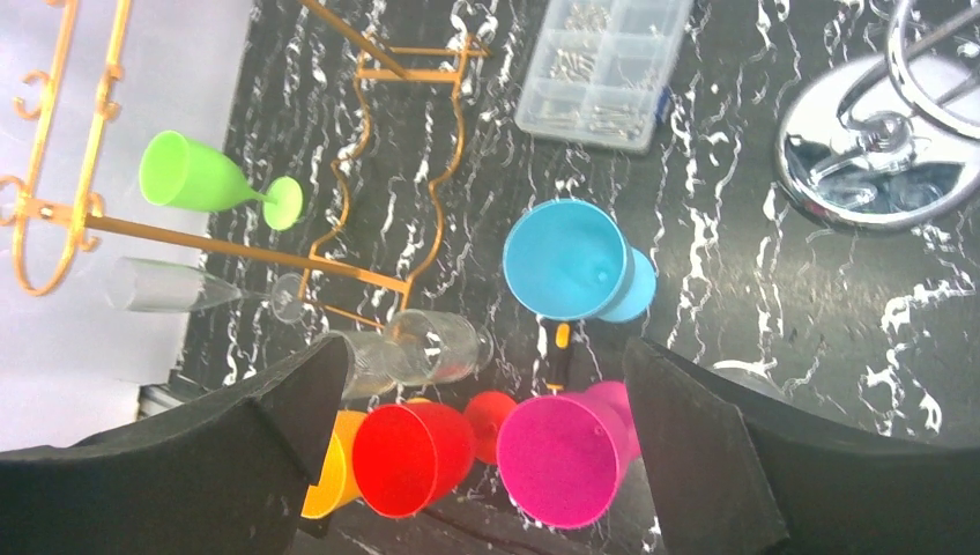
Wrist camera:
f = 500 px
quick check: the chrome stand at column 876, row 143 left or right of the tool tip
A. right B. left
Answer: A. right
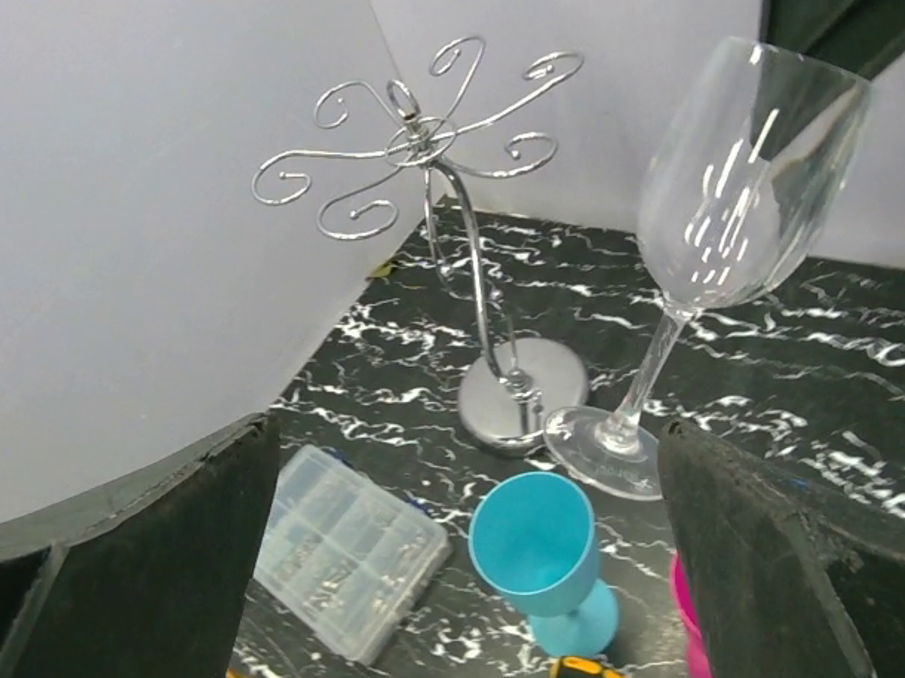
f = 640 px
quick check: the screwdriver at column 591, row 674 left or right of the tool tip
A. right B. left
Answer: A. right
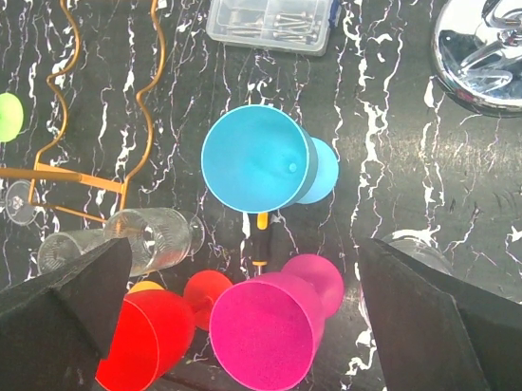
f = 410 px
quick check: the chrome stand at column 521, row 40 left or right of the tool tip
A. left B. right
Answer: B. right
